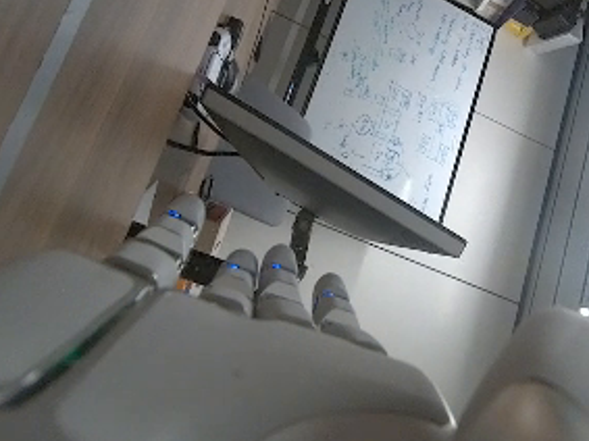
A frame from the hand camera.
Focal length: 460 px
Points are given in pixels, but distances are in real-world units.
Please compute the straight-line distance between pixel x=440, y=313 and pixel x=533, y=256. Reply in plain English. Answer: As the crow flies, pixel x=440, y=313 to pixel x=533, y=256 is 57 cm.
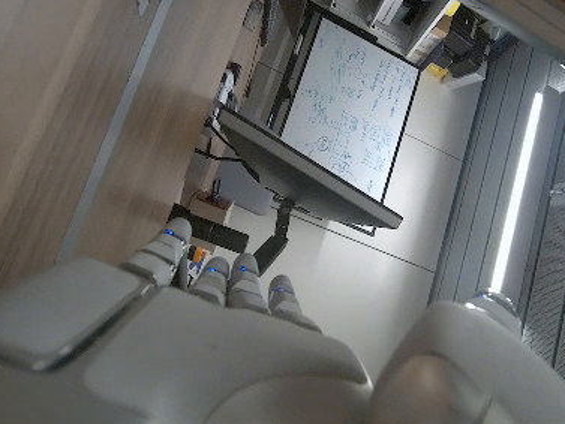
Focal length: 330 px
Please compute the straight-line distance between pixel x=438, y=217 and pixel x=89, y=209. Reply in plain English. Answer: As the crow flies, pixel x=438, y=217 to pixel x=89, y=209 is 241 cm.
